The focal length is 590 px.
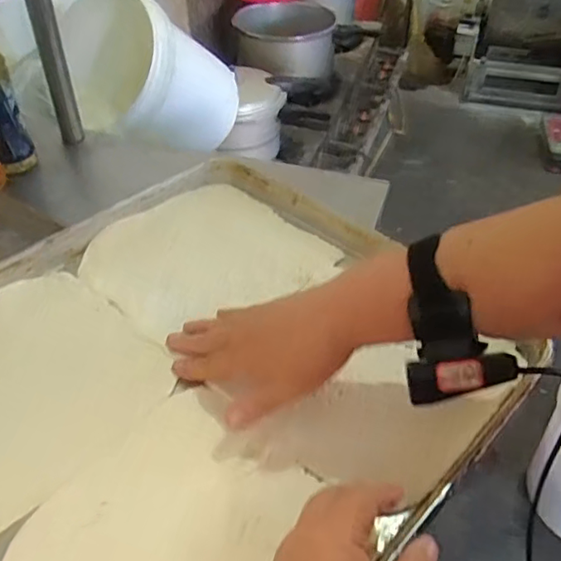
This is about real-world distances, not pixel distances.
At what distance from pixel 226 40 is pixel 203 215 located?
1433 mm

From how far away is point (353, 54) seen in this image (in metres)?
2.177

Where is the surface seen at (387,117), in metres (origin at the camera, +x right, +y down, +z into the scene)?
(0.415, -0.635, 2.283)

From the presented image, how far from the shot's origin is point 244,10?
1.897 meters

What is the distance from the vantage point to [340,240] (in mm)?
575

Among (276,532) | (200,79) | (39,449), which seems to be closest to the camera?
(276,532)

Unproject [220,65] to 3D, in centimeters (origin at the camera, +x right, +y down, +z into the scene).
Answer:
(-14.7, -52.1, 141.7)

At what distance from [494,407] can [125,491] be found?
262 mm

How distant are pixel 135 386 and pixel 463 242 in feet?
0.871

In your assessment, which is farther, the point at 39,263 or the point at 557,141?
the point at 557,141

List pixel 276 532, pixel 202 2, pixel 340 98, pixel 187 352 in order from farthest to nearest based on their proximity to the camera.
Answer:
pixel 340 98
pixel 202 2
pixel 187 352
pixel 276 532

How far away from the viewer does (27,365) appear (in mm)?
464

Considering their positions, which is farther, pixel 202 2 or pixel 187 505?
pixel 202 2

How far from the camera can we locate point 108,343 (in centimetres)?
48.2

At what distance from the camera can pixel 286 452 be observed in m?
0.412

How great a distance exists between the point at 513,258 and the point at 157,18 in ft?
3.408

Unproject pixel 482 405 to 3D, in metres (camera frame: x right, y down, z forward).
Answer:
(0.145, 0.090, 0.425)

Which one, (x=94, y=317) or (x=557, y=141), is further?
(x=557, y=141)

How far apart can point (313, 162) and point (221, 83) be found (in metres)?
0.414

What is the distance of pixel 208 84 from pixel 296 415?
3.503ft

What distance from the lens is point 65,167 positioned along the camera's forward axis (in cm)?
97.0

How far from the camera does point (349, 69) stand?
84.84 inches

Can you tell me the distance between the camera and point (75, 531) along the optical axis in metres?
0.372
